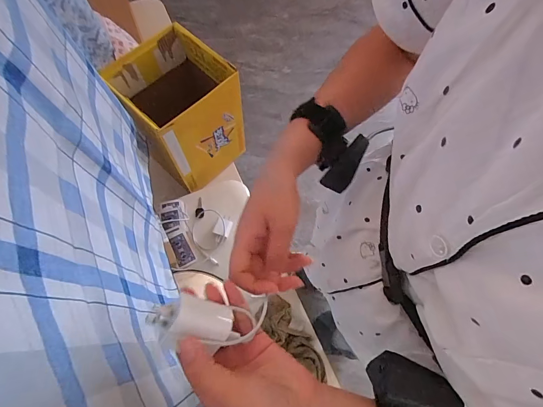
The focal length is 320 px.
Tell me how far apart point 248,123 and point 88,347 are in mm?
1304

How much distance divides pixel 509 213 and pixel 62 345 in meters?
0.282

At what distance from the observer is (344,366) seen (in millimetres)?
1166

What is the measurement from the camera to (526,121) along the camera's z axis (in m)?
0.154

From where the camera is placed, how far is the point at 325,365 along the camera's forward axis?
2.357ft

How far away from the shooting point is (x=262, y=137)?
143.8cm

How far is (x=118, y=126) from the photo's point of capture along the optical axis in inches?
21.39

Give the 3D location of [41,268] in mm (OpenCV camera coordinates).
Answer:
(-172, 49, 242)

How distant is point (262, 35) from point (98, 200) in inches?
57.75

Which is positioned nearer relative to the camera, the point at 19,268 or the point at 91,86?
the point at 19,268

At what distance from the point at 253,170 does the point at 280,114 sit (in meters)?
0.310

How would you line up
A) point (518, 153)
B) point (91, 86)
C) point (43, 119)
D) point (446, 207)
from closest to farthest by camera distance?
point (518, 153) → point (446, 207) → point (43, 119) → point (91, 86)

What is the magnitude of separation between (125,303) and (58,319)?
123mm

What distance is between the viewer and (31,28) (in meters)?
0.329

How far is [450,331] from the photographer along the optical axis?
0.216 metres

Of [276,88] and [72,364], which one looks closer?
[72,364]

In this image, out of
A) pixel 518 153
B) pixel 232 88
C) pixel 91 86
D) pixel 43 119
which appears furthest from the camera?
pixel 232 88

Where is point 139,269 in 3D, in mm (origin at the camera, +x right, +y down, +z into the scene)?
(-190, 95, 467)

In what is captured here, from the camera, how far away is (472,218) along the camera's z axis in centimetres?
18.1

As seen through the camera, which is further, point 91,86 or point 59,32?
point 91,86

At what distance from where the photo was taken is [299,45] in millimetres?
1596

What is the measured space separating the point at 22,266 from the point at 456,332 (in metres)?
0.294

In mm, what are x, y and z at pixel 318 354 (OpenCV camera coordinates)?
(105, 334, 716)
